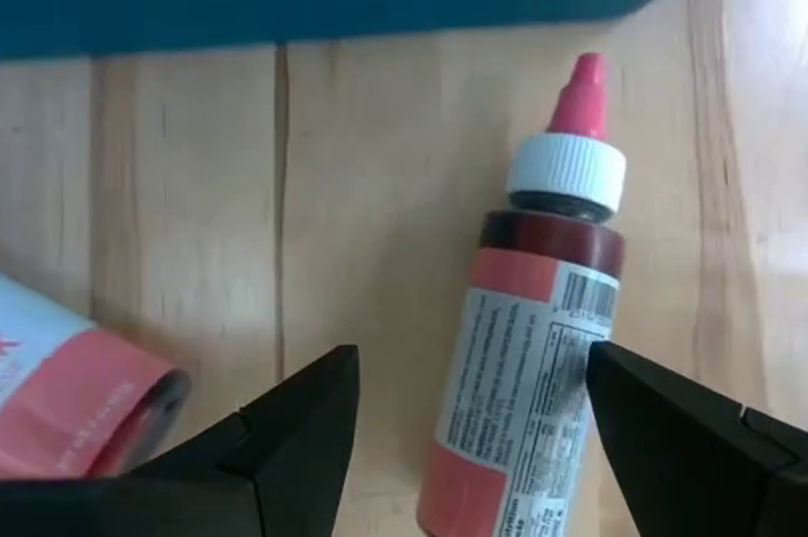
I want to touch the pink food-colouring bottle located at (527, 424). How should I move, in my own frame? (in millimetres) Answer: Right by 8 millimeters, down by 9 millimeters and back by 5 millimeters
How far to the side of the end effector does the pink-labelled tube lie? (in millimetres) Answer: Left by 83 millimeters
